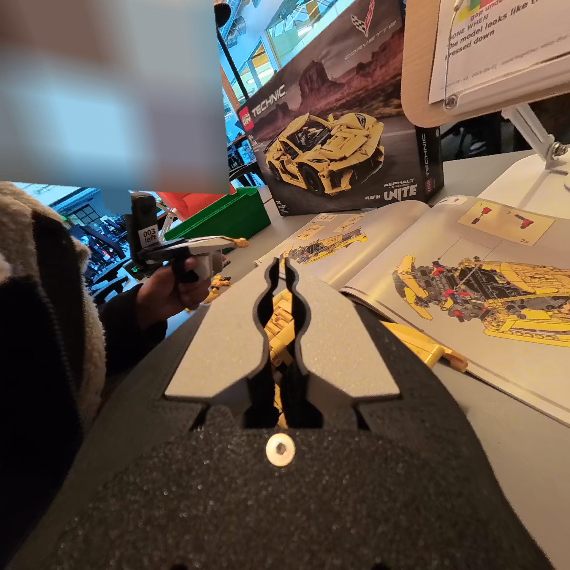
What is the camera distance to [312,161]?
47.4cm

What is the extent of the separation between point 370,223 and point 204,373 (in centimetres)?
34.1

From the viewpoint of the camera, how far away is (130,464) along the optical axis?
48 mm

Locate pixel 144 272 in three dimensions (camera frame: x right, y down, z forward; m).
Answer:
(-0.483, -0.041, 0.824)

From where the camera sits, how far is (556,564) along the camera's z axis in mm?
101

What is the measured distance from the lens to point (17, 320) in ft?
0.542

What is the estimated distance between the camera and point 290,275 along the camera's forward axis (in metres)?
0.121

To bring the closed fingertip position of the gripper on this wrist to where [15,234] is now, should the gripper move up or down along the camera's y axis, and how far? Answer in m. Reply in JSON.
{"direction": "up", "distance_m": 0.023}

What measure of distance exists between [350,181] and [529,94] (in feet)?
0.860

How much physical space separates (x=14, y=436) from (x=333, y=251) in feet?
1.119

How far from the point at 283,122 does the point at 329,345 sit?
1.687 ft

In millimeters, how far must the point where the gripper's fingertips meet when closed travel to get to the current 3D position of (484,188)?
354

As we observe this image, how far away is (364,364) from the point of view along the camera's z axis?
7.2 centimetres

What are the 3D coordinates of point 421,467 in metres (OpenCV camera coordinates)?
(0.027, 0.036, 0.047)

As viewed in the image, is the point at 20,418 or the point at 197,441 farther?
the point at 20,418

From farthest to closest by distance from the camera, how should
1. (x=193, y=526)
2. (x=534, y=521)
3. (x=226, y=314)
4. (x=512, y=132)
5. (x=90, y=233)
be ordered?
(x=90, y=233) > (x=512, y=132) > (x=534, y=521) > (x=226, y=314) > (x=193, y=526)

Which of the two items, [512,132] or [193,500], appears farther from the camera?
[512,132]

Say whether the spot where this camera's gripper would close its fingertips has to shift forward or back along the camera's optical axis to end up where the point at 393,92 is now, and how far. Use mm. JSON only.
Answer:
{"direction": "forward", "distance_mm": 159}

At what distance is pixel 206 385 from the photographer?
66 mm

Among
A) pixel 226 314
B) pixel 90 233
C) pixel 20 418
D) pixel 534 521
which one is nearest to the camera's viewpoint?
pixel 226 314

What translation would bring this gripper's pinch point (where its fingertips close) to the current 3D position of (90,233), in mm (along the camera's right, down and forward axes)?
(-2261, -584, 2632)

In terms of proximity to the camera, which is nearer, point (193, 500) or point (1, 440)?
point (193, 500)

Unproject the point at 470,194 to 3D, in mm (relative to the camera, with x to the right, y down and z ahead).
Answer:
(263, -129, 339)

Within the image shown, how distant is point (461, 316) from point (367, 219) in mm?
229

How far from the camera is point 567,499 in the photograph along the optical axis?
0.112 m

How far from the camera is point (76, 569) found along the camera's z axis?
36 millimetres

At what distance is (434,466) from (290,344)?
14.7 centimetres
